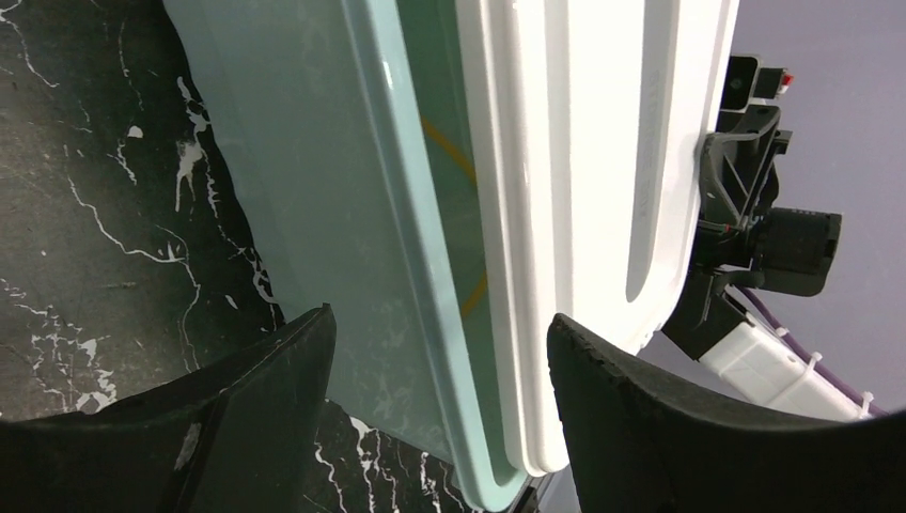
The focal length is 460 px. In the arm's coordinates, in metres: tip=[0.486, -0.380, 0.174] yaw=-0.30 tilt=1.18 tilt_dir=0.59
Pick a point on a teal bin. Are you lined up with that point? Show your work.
Teal bin: at (357, 197)
Where the gripper would land, going straight down: (188, 282)
Error right in the image ≈ 0.003 m
Error up in the image ≈ 0.039 m
Image right, in the arm's axes = (cos(yaw), sin(yaw)) = (cos(-0.30), sin(-0.30)) = (0.955, -0.296)
Image up, in the arm's axes = (-sin(yaw), cos(yaw)) = (0.296, 0.955)
Move = error right · image right + error up · image up = 0.003 · (0.955, -0.296) + 0.039 · (0.296, 0.955) = (0.014, 0.036) m
Target = tip + move = (0.486, -0.380) + (0.014, 0.036) = (0.500, -0.344) m
Distance to move = √(0.014² + 0.036²) = 0.039 m
Lined up (within 0.02 m)? 0.039 ≥ 0.02, so no
